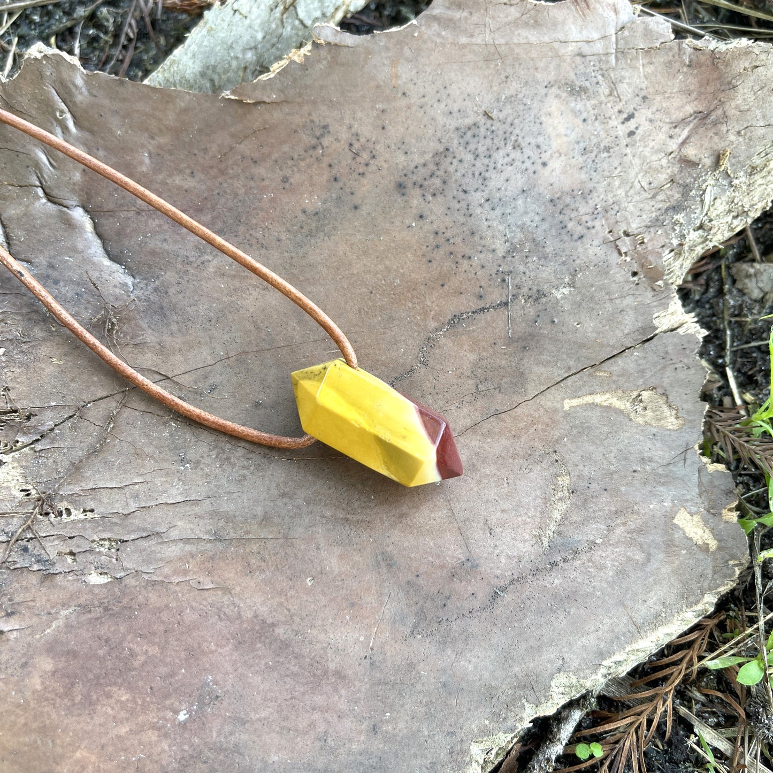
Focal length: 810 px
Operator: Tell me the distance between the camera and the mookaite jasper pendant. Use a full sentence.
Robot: The depth of the mookaite jasper pendant is 15.5 cm.
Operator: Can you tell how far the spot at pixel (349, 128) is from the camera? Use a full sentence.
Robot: The range from the camera to the spot at pixel (349, 128) is 16.0 cm.
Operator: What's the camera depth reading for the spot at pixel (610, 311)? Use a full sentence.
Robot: From the viewpoint of this photo, the spot at pixel (610, 311) is 16.5 cm away.
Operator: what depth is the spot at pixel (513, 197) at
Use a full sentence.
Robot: The spot at pixel (513, 197) has a depth from the camera of 16.3 cm.
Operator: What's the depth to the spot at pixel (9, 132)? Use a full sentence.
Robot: The spot at pixel (9, 132) sits 15.5 cm from the camera.
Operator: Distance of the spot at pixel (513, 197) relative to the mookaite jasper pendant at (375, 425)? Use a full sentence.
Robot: Measured in 3D, the distance from the mookaite jasper pendant at (375, 425) to the spot at pixel (513, 197) is 5.4 cm.
